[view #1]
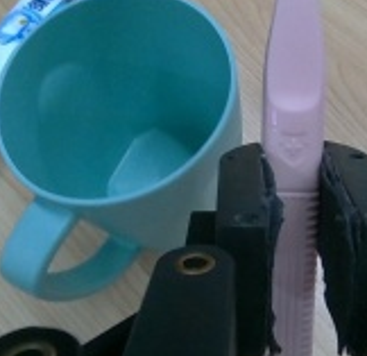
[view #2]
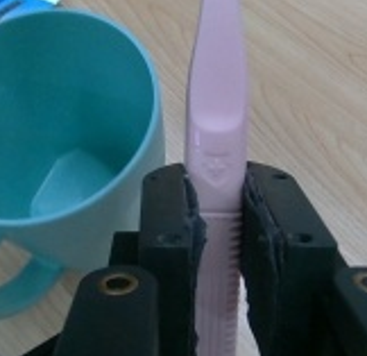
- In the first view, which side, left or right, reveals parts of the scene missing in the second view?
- Left.
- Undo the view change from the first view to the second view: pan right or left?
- Left.
